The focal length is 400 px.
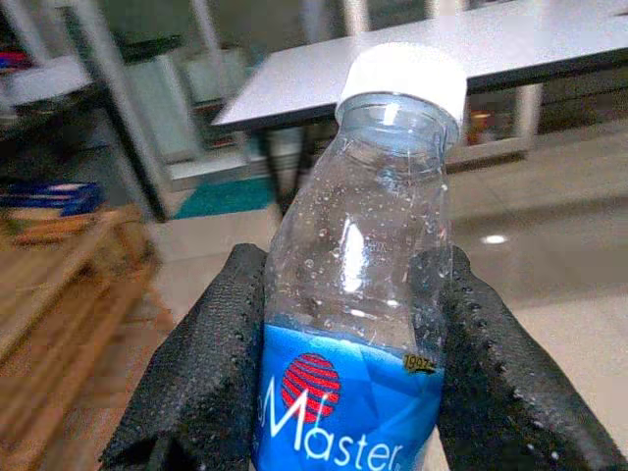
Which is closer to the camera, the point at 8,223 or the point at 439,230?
the point at 439,230

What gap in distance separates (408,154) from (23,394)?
97.4 cm

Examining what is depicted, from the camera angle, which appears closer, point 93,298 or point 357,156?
point 357,156

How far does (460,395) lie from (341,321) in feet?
0.080

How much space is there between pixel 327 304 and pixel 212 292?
0.021 m

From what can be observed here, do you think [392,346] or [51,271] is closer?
[392,346]

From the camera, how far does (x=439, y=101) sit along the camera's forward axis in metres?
0.078

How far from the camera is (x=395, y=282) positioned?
71 millimetres

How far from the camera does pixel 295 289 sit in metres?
0.072

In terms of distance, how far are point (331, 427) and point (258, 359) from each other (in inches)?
0.66

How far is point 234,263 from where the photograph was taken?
81 mm

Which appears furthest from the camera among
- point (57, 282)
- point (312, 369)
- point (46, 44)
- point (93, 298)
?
point (46, 44)

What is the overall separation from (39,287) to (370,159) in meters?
0.881

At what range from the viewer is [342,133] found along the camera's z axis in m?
0.085

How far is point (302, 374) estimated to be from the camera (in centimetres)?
6.5

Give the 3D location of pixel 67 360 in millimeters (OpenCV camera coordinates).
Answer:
(-562, 297, 889)

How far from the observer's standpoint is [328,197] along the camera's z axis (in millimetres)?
79

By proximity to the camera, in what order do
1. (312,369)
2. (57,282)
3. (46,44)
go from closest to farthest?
1. (312,369)
2. (57,282)
3. (46,44)

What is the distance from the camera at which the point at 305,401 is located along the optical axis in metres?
0.064

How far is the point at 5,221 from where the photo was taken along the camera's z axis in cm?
102.7

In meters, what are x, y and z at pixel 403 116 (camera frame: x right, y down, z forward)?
(0.018, -0.023, 0.079)

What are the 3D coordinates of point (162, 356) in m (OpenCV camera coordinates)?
(-0.024, 0.020, 0.062)

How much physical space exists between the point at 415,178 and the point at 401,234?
0.042ft
